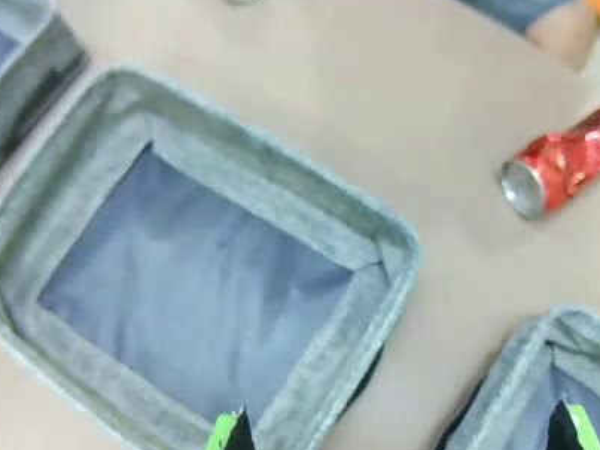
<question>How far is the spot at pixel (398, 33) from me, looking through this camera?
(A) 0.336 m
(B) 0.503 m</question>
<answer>B</answer>
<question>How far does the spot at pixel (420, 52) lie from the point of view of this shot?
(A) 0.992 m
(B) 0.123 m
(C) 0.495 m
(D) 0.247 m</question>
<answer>C</answer>
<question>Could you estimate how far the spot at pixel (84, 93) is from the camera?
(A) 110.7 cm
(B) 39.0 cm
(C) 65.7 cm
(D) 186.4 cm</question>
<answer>B</answer>
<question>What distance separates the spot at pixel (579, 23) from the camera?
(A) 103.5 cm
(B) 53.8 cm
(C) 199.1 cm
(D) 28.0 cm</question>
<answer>B</answer>
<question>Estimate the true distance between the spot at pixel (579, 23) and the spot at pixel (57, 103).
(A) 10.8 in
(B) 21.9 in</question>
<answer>B</answer>
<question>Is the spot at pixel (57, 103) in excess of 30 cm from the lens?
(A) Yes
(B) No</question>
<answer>A</answer>
